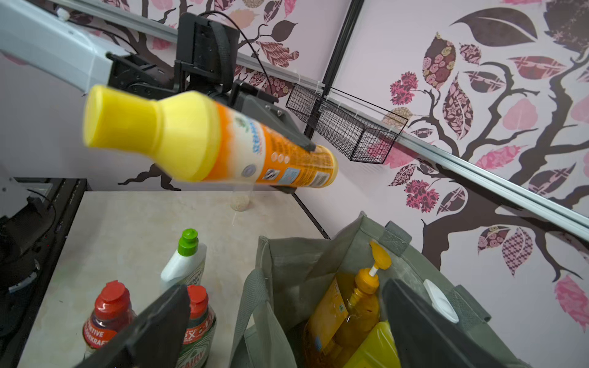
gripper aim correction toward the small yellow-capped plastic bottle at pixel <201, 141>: 49 millimetres left / 53 millimetres up
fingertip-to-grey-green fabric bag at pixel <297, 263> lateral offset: 15 millimetres right
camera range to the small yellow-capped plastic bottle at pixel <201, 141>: 115 millimetres
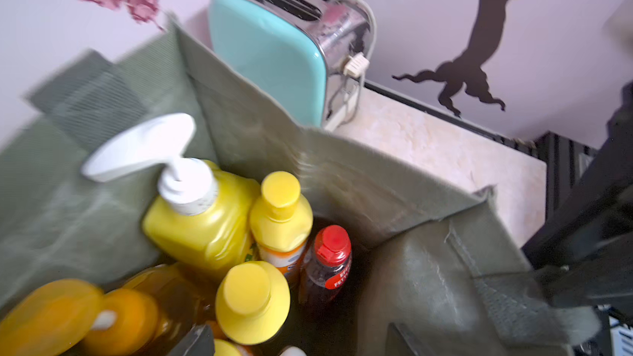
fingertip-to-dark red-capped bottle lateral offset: 25 millimetres right
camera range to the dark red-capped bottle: 204 millimetres
